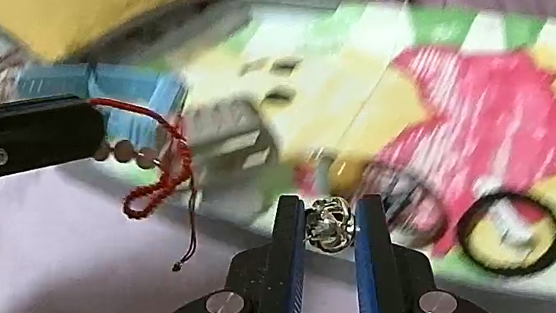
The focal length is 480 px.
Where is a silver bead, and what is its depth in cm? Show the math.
Location: (331, 228)
Edge pixels: (330, 197), (330, 254)
Size in pixels = 254 - 197 = 57 px
Real size ≈ 1.5 cm
Distance from the camera = focal length × real size / size in pixels = 480 × 1.5 / 57 = 12.6 cm
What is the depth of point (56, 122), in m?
0.13
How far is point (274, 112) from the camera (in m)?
0.32
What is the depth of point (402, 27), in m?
0.39
